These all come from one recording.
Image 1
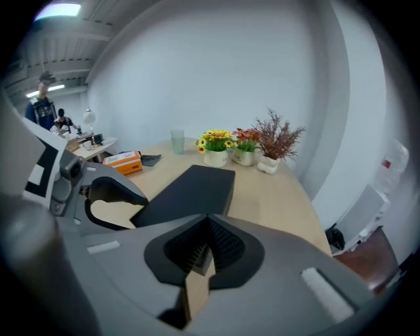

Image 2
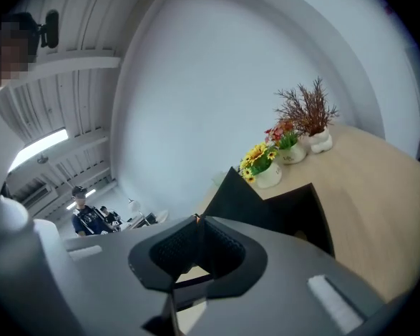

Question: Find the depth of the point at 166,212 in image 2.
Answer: From where the picture was taken, the point at 166,212 in image 2 is about 1.239 metres away.

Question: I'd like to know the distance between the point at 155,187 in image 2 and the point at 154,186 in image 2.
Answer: The straight-line distance between the point at 155,187 in image 2 and the point at 154,186 in image 2 is 0.041 metres.

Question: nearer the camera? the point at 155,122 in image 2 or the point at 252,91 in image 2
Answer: Looking at the point at 155,122 in image 2 and the point at 252,91 in image 2, the camera sits closer to the point at 252,91 in image 2.

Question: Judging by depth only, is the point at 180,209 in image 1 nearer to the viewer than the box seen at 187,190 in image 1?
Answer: Yep.

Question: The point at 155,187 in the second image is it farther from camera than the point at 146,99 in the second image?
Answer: Yep.

